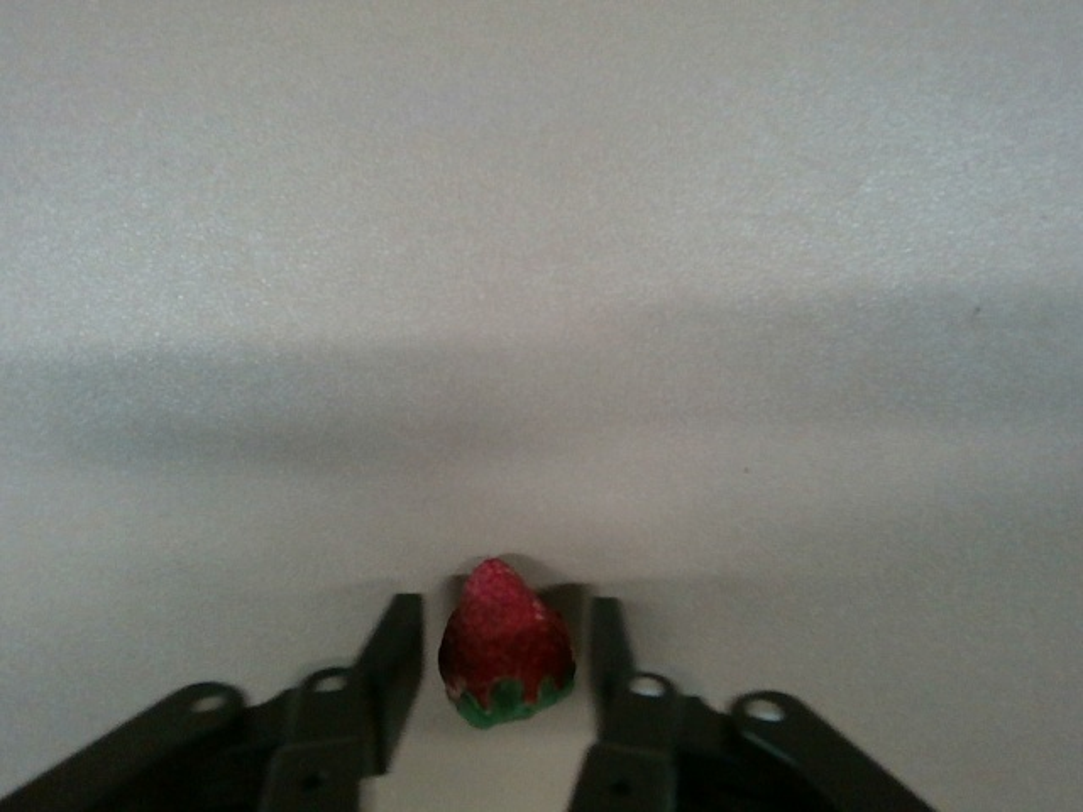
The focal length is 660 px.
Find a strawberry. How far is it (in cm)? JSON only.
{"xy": [505, 645], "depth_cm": 14.2}
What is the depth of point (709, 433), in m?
0.157
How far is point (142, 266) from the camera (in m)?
0.157
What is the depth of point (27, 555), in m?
0.170
